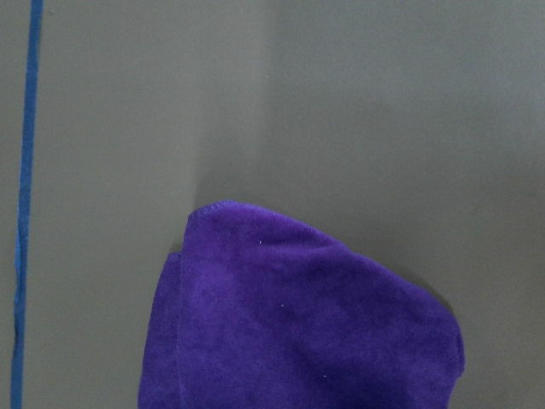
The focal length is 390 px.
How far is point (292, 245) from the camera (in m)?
0.253
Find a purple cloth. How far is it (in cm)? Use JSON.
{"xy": [273, 319], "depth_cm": 25.4}
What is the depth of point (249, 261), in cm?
25.6
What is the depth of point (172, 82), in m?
0.271
